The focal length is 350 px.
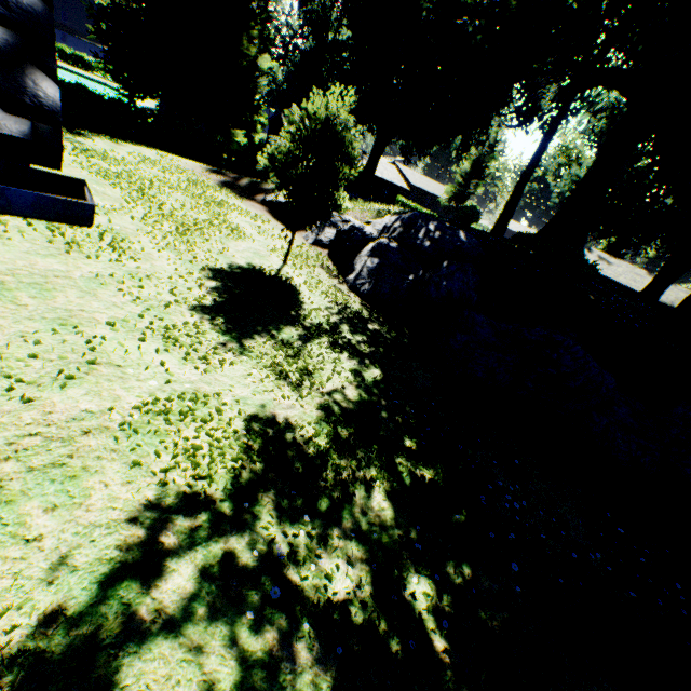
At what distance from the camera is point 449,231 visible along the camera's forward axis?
13.9m

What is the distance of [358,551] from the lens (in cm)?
427

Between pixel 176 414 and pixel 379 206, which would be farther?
pixel 379 206

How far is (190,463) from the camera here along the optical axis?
4.12 meters

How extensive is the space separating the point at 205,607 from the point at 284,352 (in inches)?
188

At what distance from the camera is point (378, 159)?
46.3 m

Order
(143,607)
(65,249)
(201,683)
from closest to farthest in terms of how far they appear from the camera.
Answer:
1. (201,683)
2. (143,607)
3. (65,249)

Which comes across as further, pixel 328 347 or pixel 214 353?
pixel 328 347

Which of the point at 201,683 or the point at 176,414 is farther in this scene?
the point at 176,414

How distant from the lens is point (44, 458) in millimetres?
3557

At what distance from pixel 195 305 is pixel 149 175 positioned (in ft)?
34.5

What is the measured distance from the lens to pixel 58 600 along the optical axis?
269 centimetres

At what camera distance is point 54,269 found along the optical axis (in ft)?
21.0

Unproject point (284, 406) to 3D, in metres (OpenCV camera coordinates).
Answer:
(-1.04, 1.04, 5.91)

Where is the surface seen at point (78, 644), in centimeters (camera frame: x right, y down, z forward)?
(-193, 215, 249)

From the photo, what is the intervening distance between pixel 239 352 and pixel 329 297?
481 centimetres

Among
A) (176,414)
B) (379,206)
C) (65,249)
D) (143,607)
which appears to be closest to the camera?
(143,607)

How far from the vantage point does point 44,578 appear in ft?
9.18

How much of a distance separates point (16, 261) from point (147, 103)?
55.1 m

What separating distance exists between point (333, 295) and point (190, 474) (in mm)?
7858

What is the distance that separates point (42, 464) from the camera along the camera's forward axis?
3.50m

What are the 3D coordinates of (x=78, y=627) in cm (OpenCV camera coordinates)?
(-199, 210, 257)

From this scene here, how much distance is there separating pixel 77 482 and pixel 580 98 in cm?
3550
